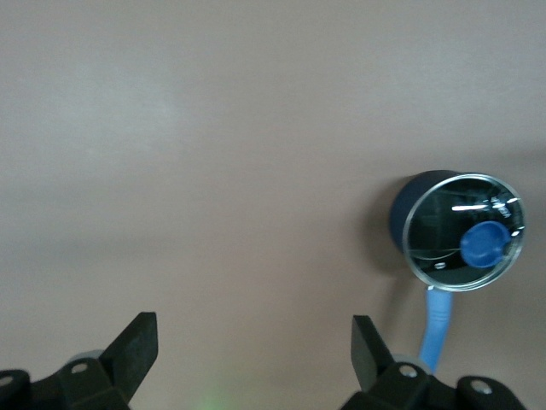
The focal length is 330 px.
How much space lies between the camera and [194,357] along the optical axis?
59.6 cm

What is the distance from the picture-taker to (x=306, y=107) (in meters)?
0.506

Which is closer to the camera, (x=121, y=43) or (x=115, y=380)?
(x=115, y=380)

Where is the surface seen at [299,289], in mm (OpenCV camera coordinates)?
(42, 140, 571)

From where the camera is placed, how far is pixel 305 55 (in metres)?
0.490

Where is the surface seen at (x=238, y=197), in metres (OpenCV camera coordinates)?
(-0.060, -0.018, 0.534)

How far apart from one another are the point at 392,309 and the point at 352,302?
0.242 feet

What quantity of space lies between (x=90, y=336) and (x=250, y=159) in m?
0.427

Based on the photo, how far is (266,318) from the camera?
0.581 meters

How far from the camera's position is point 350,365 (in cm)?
60.4

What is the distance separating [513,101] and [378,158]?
22.5 centimetres

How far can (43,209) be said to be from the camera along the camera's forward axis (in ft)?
1.749

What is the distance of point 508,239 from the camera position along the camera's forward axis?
413 mm

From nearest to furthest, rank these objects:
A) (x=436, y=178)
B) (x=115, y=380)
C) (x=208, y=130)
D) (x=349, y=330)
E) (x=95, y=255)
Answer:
(x=115, y=380), (x=436, y=178), (x=208, y=130), (x=95, y=255), (x=349, y=330)

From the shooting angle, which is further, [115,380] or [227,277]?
[227,277]

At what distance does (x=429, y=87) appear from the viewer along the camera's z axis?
503 millimetres

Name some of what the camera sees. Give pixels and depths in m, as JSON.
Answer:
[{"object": "pot", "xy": [426, 214], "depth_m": 0.511}]

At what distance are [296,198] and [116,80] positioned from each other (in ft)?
1.074
